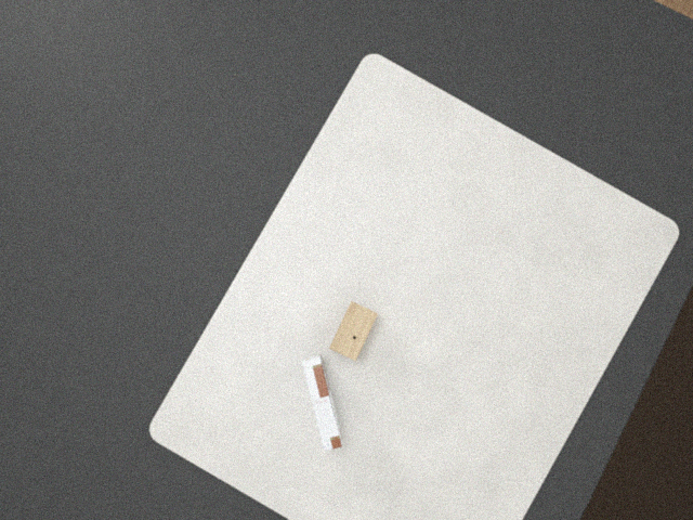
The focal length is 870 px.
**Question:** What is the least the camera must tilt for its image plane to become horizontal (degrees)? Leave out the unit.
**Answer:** 3

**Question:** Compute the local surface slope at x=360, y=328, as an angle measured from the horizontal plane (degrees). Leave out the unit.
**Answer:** 0

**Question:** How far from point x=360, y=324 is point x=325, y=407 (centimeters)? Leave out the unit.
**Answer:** 10

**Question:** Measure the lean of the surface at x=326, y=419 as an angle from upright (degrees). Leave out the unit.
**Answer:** 90

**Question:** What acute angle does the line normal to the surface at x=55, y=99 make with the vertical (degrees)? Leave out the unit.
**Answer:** 0

